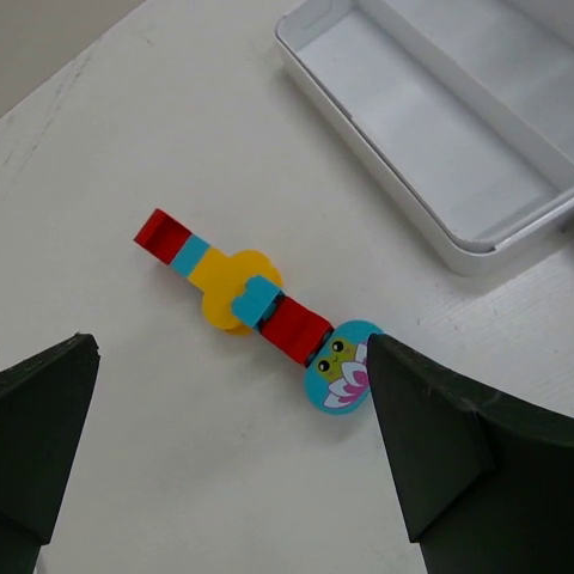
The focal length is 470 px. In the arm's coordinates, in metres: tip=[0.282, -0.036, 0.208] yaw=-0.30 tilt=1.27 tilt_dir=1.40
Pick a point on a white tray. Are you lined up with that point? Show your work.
White tray: at (486, 122)
Where the gripper would land if lowered straight down: (334, 401)
Gap right in the picture ≈ 0.119 m
Gap up in the picture ≈ 0.195 m
Picture right, in the arm's axes = (cos(yaw), sin(yaw)) = (cos(-0.30), sin(-0.30)) = (0.955, -0.296)
Picture up, in the arm's axes = (-sin(yaw), cos(yaw)) = (0.296, 0.955)
Move = gap right × picture right + gap up × picture up = 0.119 × (0.955, -0.296) + 0.195 × (0.296, 0.955) = (0.171, 0.151) m
Target = tip + move = (0.282, -0.036) + (0.171, 0.151) = (0.453, 0.115) m
Distance to move = √(0.171² + 0.151²) = 0.228 m
Lined up (within 0.02 m)? 0.228 ≥ 0.02, so no
